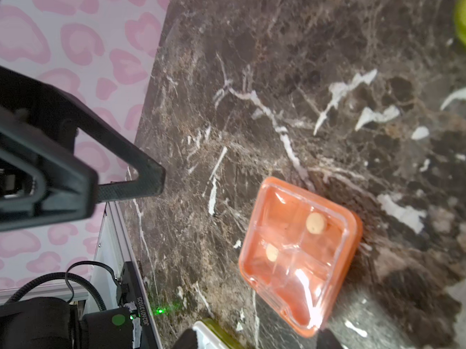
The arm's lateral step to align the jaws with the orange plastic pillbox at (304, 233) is 0.028 meters to the right.
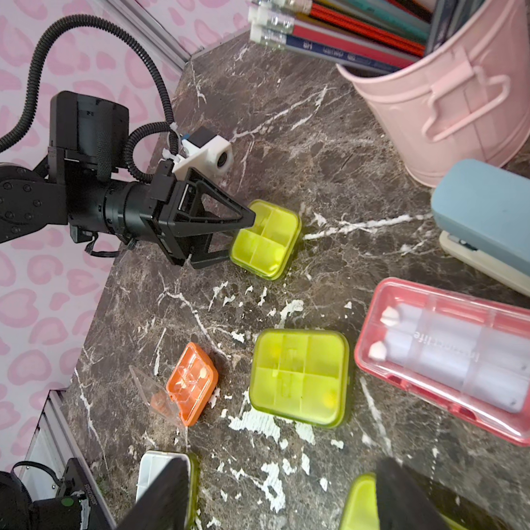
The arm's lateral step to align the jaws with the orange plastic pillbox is 0.102 meters to the left.
